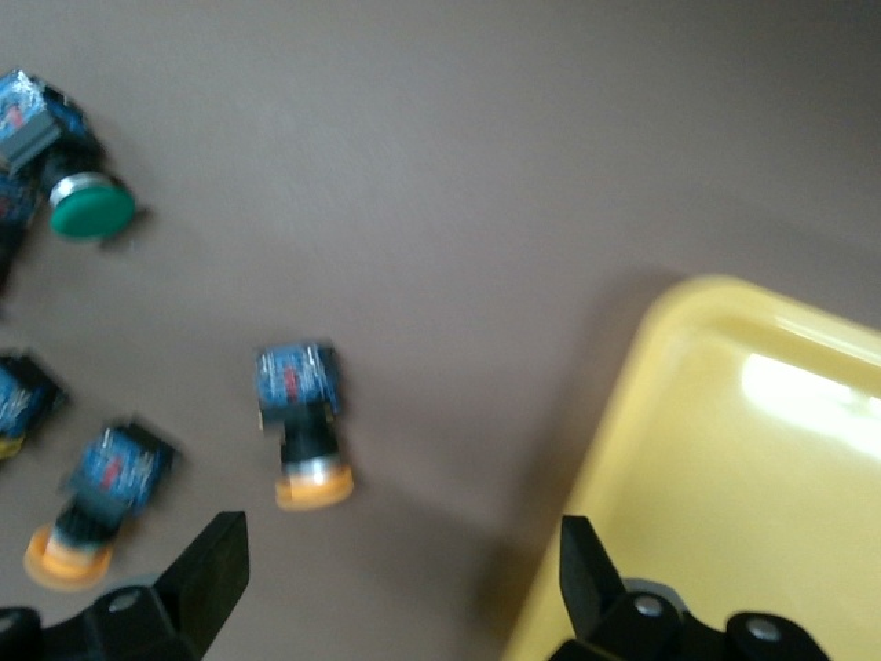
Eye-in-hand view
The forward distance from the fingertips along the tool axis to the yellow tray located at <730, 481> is 4 in.
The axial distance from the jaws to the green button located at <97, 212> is 4 in.
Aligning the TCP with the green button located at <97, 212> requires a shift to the left.
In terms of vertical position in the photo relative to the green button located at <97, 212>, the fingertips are further down.
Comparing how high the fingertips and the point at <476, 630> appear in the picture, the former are higher.
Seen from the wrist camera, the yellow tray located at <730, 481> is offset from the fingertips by 6 in right.
